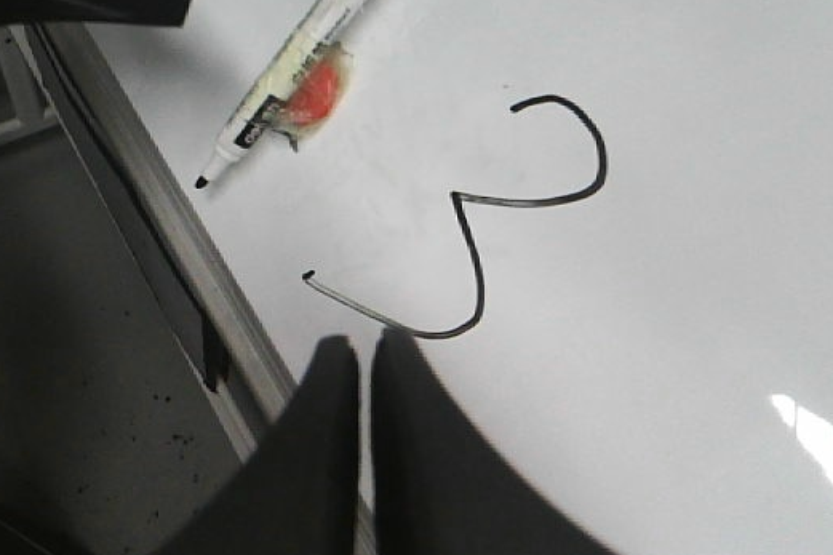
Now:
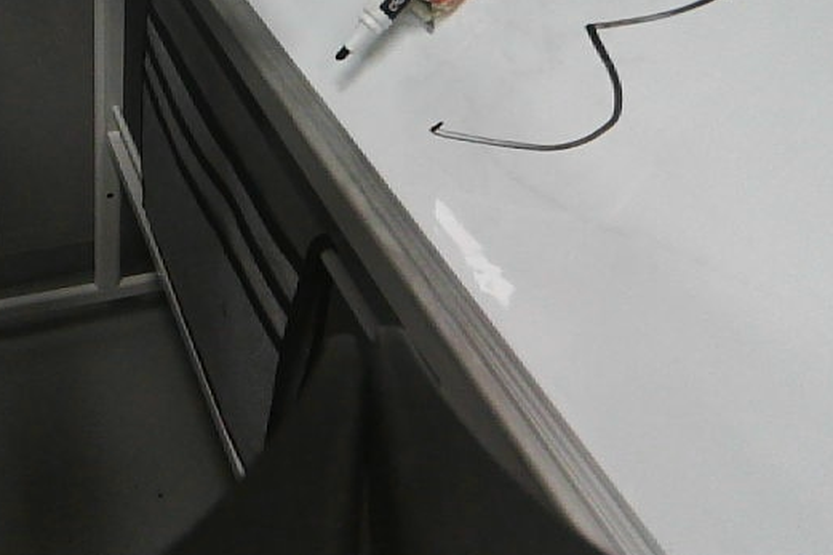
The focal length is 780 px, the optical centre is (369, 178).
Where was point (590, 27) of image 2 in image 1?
[455, 196]
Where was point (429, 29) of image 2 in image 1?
[294, 147]
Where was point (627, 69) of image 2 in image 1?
[490, 261]
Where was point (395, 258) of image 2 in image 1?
hidden
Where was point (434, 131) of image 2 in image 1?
[306, 280]
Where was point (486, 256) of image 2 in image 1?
hidden
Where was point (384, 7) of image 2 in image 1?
[239, 141]
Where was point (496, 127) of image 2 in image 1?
[366, 292]
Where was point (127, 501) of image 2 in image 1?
[98, 322]
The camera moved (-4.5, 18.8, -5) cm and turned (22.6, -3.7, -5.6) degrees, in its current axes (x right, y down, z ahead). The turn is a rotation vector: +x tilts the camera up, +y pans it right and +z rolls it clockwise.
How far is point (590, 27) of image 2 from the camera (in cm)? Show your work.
Match in image 1: (455, 196)
Lens distortion: small
With the camera's turn undone = (455, 196) rotated by (-22.6, 3.7, 5.6) degrees = (499, 538)
Parallax in y = 538 - 27 = 511 px
Pixels from centre = 538 - 178 = 360 px
Depth = (focal length × move down - pixels from centre × move ahead) / parallax = (780 × 18.8 - 360 × (-5)) / 511 = (14664 - (-1800)) / 511 = 16464 / 511 = 32.2 cm
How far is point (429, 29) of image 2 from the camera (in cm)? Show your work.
Match in image 1: (294, 147)
Lens distortion: small
With the camera's turn undone = (294, 147) rotated by (-22.6, 3.7, 5.6) degrees = (330, 461)
Parallax in y = 461 - 29 = 432 px
Pixels from centre = 461 - 178 = 283 px
Depth = (focal length × move down - pixels from centre × move ahead) / parallax = (780 × 18.8 - 283 × (-5)) / 432 = (14664 - (-1415)) / 432 = 16079 / 432 = 37.2 cm
